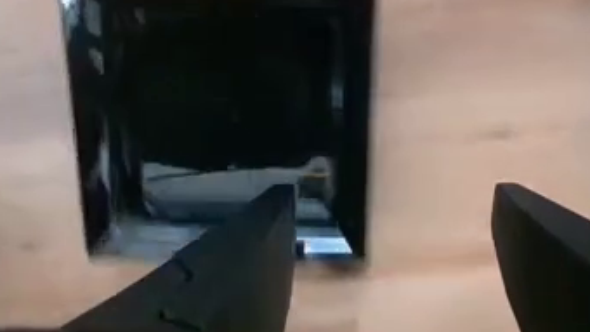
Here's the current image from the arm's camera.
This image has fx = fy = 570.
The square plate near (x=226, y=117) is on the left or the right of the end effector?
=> left
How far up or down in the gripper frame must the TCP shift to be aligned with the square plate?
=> up 0.007 metres
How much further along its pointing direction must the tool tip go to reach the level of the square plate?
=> roughly 0.028 metres
